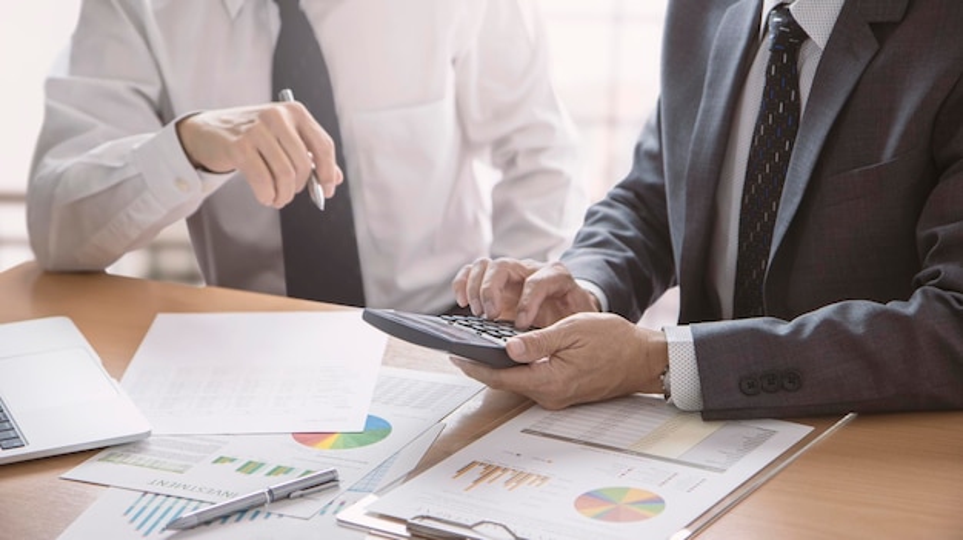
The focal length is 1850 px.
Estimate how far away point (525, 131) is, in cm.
203.4
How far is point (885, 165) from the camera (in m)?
1.46
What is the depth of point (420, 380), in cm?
146.8
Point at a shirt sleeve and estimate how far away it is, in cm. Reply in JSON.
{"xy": [683, 368], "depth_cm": 137.9}
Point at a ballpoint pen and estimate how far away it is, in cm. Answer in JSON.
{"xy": [259, 499], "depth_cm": 125.0}
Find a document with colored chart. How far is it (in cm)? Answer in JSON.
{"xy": [282, 451], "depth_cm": 134.1}
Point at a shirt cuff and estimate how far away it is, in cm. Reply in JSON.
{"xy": [174, 170], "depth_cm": 172.2}
